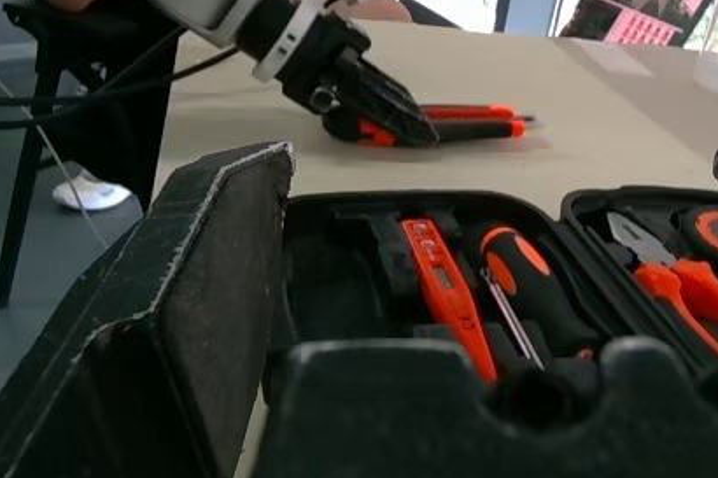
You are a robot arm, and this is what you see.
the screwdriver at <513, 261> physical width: 2.4 cm
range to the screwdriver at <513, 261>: 32.0 cm
